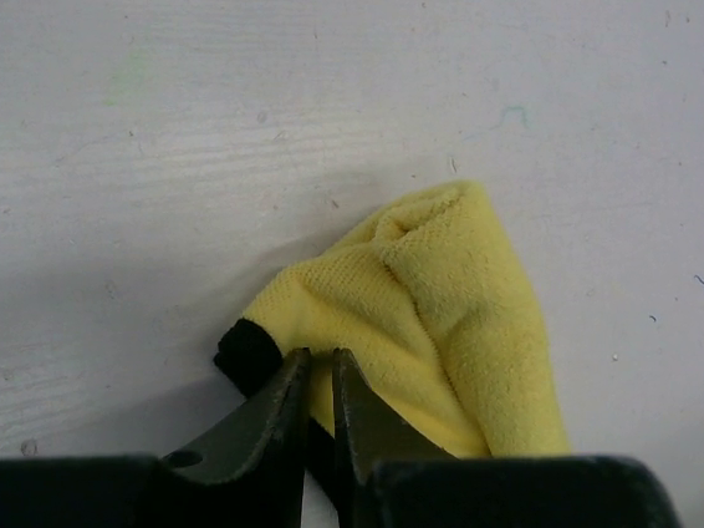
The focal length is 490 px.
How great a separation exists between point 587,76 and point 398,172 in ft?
0.343

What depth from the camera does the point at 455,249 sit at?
14.2 centimetres

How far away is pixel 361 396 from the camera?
0.103 meters

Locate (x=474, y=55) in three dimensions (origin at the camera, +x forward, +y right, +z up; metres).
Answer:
(0.183, 0.046, 0.078)

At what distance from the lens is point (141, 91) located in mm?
135

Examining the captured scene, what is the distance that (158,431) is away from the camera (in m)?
0.140

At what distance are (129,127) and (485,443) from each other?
15.2 centimetres

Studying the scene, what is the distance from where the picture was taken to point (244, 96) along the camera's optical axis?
148mm

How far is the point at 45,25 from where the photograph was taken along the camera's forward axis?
0.125m

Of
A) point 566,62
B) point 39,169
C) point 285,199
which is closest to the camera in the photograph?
point 39,169

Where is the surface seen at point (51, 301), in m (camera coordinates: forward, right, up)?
(0.128, -0.080, -0.010)

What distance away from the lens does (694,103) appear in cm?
24.0

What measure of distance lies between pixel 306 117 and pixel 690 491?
0.900ft

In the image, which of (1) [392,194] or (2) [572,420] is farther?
(2) [572,420]

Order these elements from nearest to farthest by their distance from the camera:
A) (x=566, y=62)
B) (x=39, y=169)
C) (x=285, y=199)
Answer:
(x=39, y=169) → (x=285, y=199) → (x=566, y=62)

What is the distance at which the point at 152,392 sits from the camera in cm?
13.9

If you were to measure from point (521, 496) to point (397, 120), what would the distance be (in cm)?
15.3

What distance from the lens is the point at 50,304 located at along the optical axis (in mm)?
128

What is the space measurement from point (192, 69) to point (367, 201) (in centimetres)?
6.7

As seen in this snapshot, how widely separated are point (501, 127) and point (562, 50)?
0.048 m

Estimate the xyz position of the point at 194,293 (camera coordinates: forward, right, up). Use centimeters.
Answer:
(14.3, -4.7, -0.9)

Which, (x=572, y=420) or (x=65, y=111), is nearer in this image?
(x=65, y=111)

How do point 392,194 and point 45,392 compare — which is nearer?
point 45,392
